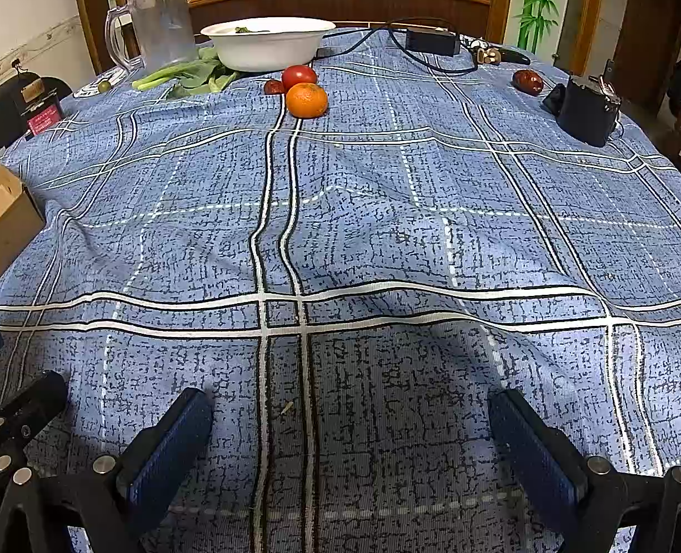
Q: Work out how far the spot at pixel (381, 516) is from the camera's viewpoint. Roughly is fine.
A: ~9 cm
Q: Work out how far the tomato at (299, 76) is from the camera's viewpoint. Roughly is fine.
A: ~27 cm
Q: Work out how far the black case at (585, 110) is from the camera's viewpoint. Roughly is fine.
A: ~22 cm
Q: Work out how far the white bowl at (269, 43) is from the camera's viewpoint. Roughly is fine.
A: ~28 cm
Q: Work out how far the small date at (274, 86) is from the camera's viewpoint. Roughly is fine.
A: ~27 cm
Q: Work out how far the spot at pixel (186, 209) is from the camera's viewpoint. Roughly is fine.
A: ~18 cm
